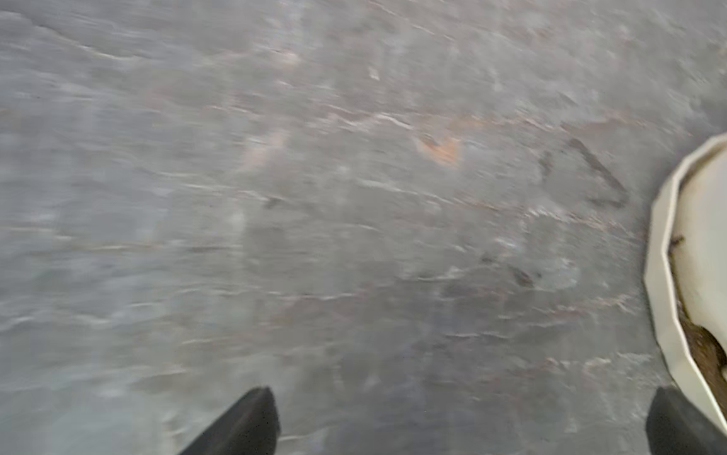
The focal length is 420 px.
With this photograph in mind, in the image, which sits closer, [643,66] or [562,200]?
[562,200]

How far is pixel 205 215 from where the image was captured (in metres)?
0.18

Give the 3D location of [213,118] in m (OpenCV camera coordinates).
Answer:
(-0.060, -0.044, 0.192)

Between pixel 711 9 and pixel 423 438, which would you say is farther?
pixel 711 9

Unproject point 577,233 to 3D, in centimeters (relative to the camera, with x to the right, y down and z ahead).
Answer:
(10.0, 0.3, 18.4)

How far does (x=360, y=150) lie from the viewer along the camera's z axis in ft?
0.63

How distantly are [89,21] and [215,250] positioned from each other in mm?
112

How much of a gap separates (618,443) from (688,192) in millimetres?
110

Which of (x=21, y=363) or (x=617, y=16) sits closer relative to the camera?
(x=21, y=363)

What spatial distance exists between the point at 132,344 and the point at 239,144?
0.07 meters

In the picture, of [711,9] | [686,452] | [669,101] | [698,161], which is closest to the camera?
[686,452]

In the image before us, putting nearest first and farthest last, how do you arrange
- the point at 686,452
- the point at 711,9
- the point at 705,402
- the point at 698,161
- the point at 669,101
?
the point at 686,452 < the point at 705,402 < the point at 698,161 < the point at 669,101 < the point at 711,9

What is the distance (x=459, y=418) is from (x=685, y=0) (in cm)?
28.8

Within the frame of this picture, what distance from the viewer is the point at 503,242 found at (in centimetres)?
18.2

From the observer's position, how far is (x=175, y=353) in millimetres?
166

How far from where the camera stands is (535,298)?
175 millimetres

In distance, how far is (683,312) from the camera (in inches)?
6.44

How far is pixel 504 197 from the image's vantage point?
0.19 meters

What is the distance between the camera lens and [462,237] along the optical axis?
182 millimetres

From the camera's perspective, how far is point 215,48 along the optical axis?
0.20 metres

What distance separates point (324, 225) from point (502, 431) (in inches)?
3.95

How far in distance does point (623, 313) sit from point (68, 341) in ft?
0.68

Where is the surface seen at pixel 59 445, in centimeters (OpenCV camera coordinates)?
(-8.6, 5.8, 15.9)
